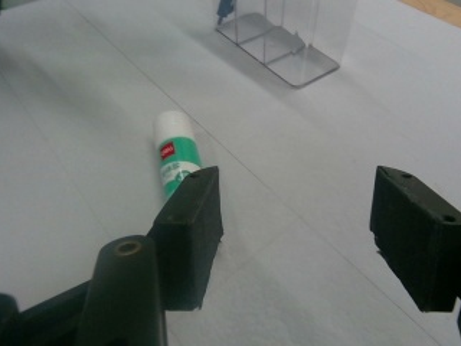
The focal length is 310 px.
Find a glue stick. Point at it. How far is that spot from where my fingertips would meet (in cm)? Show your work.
Where the fingertips would meet: pixel (293, 190), depth ≈ 11.2 cm
Glue stick: pixel (175, 139), depth ≈ 19.2 cm
Ahead = object depth − fingertip depth = 19.2 − 11.2 = 8.0 cm
Right of the fingertips ≈ -6.6 cm
Down from the fingertips ≈ -2.7 cm
Total distance = √(ahead² + right² + down²) = √(8.0² + (-6.6)² + (-2.7)²) = 10.7 cm
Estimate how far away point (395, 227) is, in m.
0.09
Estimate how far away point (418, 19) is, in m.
0.35
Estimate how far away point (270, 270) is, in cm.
17.1
